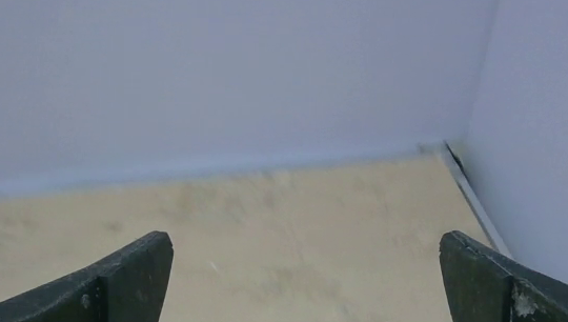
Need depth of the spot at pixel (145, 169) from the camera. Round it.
About 59cm.

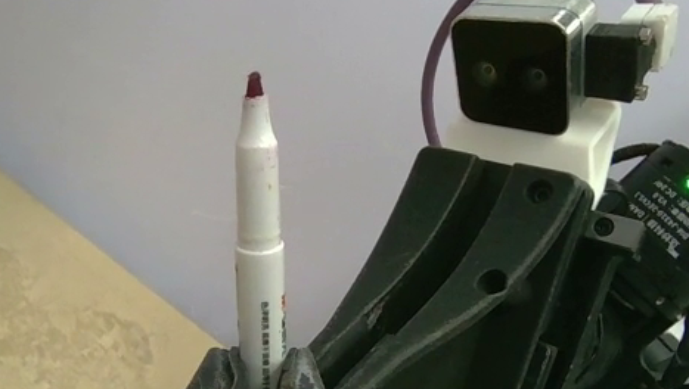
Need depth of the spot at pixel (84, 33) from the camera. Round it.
About 65cm.

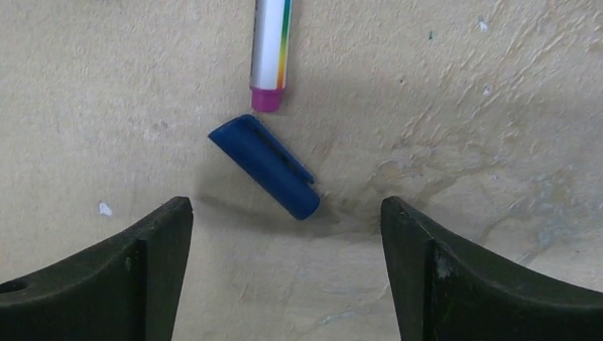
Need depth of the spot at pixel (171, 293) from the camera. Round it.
About 12cm.

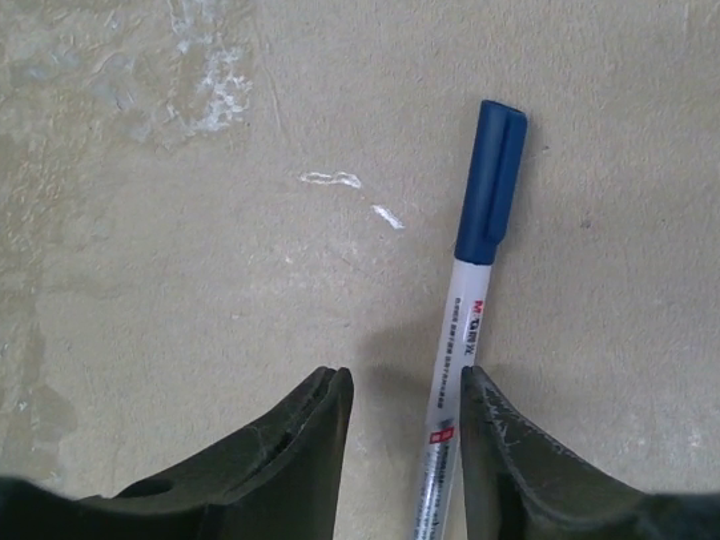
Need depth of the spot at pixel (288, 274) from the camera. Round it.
About 17cm.

